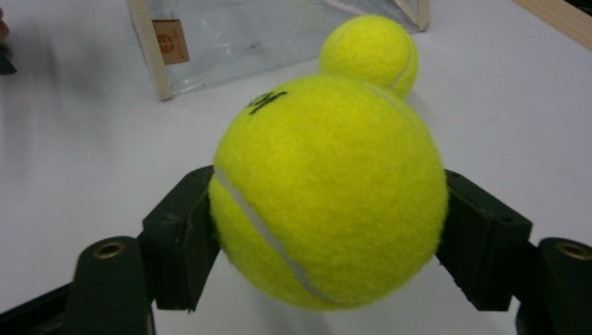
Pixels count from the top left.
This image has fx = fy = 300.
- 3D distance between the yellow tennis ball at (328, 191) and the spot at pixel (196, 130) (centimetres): 17.8
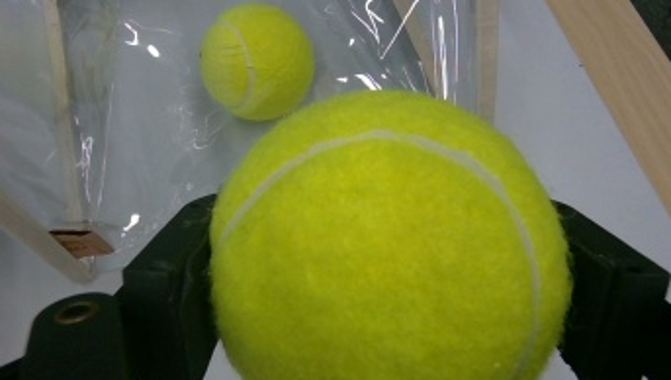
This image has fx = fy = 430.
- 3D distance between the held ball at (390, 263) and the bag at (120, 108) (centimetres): 26.9
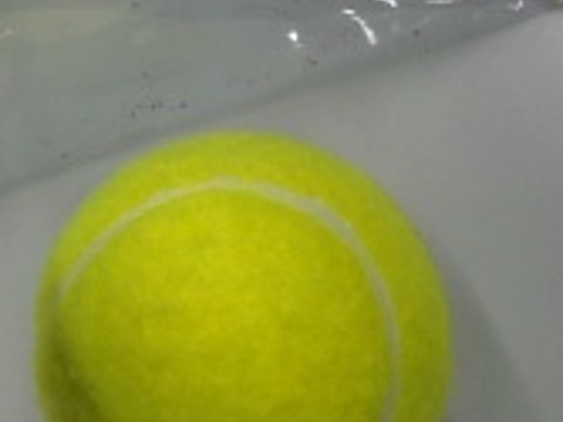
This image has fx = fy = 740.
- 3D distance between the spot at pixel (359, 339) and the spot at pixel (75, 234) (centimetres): 4.4
